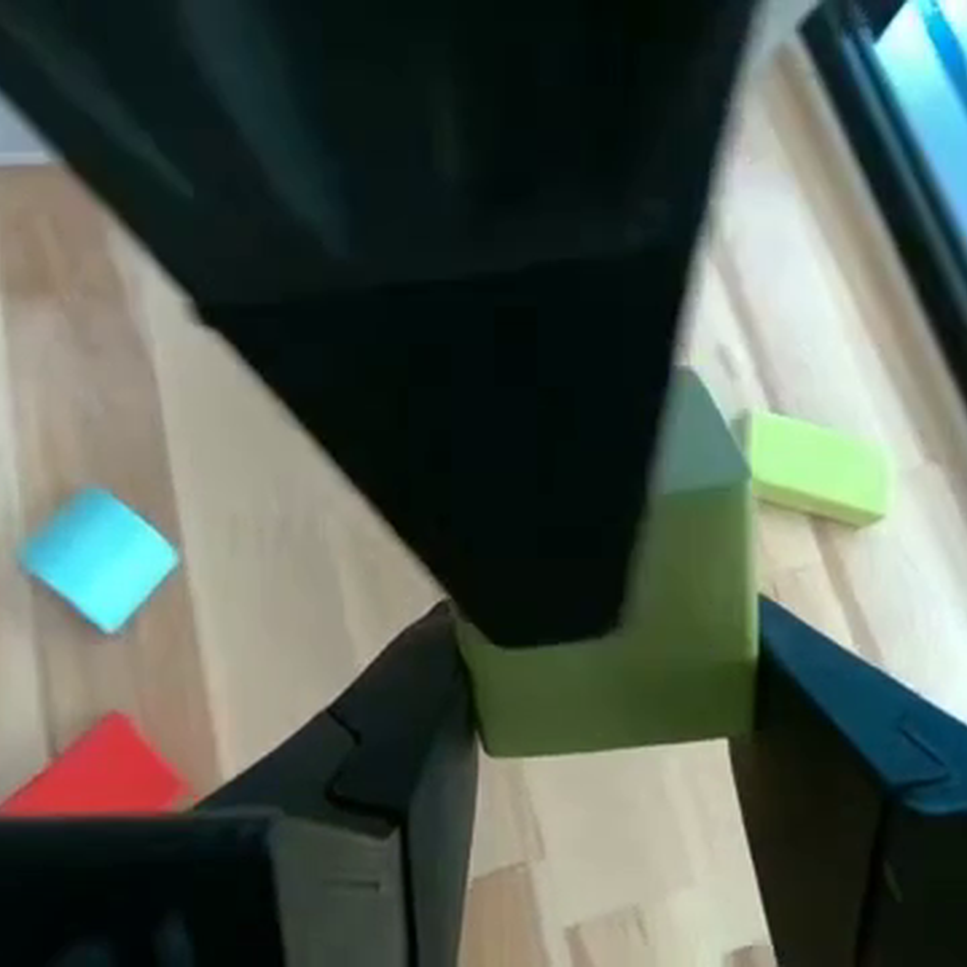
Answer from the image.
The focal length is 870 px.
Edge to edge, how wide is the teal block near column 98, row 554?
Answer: 1.3 in
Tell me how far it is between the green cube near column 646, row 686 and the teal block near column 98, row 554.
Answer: 8.1 in
